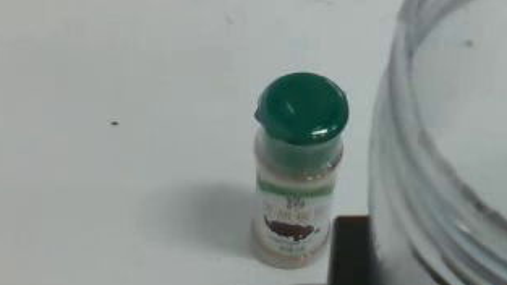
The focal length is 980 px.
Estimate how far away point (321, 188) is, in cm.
41.9
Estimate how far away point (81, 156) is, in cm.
49.6
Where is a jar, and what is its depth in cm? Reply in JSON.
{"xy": [300, 112], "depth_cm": 39.3}
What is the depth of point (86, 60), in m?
0.533
